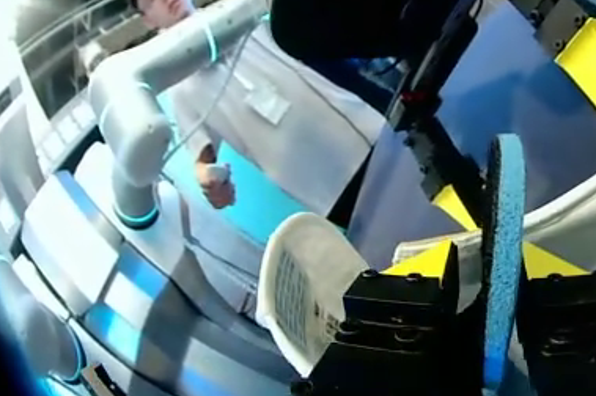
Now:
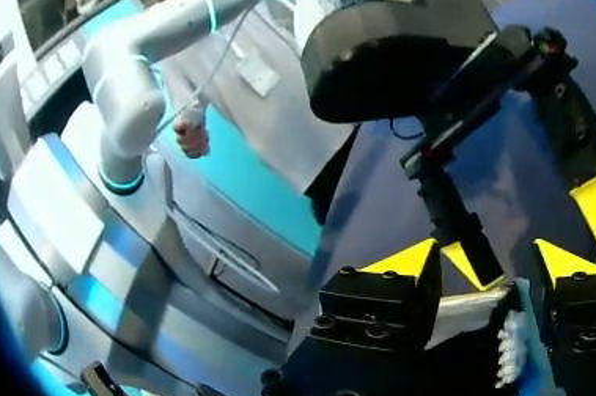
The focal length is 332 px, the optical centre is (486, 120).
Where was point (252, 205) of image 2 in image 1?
hidden
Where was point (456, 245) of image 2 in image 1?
[449, 190]
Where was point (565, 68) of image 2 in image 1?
out of view
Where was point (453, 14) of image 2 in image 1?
out of view
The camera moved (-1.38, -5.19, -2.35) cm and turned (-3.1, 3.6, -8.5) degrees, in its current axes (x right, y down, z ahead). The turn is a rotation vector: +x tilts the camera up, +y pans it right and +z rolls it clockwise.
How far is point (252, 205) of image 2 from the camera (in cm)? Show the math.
Same point in image 1: hidden, so can't triangulate
Depth ≈ 194.5 cm
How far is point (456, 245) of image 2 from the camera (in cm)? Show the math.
Same point in image 1: (449, 190)
Lens distortion: too large to triangulate
Depth ≈ 19.4 cm
